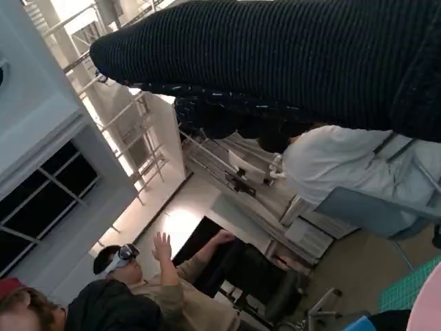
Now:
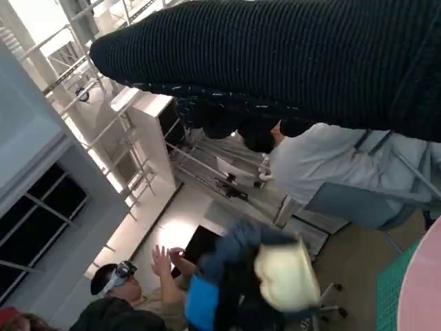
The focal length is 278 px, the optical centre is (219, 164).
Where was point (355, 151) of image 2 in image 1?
[373, 157]
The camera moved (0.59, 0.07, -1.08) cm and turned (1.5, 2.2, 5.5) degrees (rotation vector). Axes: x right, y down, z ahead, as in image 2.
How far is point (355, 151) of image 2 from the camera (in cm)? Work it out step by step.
Same point in image 1: (373, 157)
Lens distortion: small
Corrected for the turn = (373, 157) rotated by (-1.5, -2.2, -5.5) degrees = (358, 150)
Parallax in x = 358 − 355 = 3 px, too small to triangulate
Depth by eye ≈ 97.3 cm
